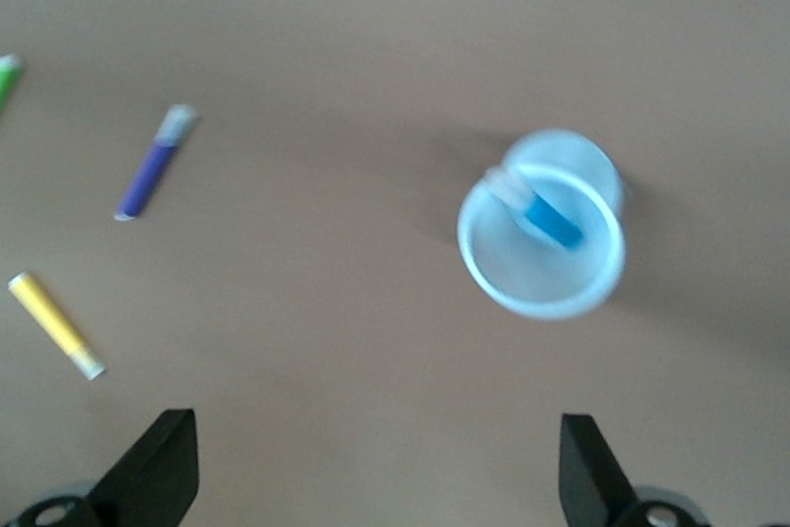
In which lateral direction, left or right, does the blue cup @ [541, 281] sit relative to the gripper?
right

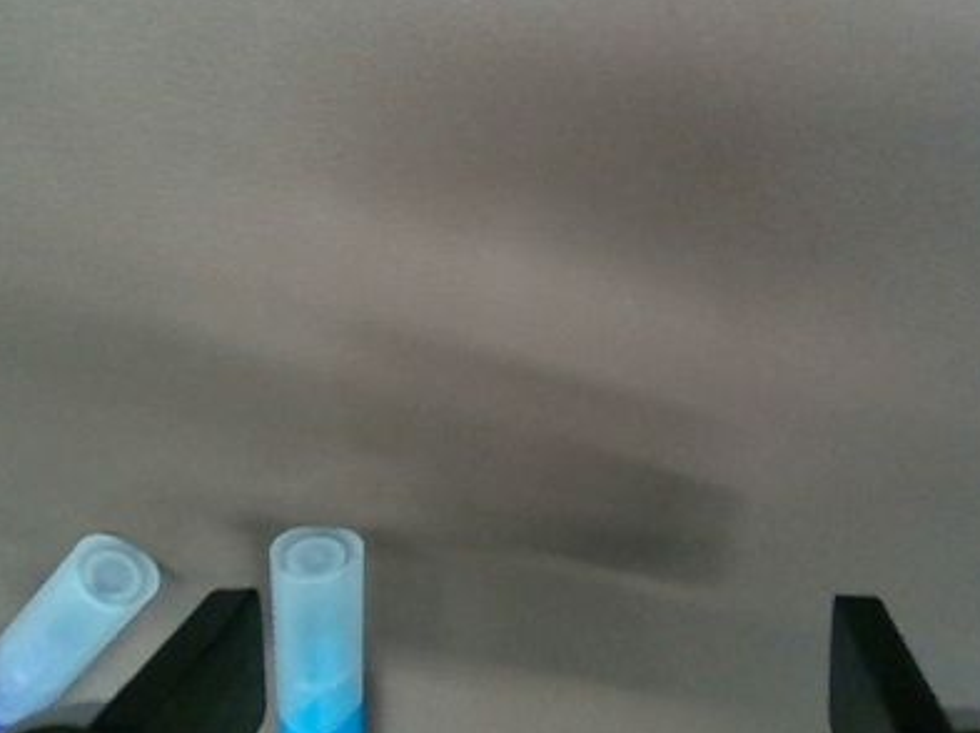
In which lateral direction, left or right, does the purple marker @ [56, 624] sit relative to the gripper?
left

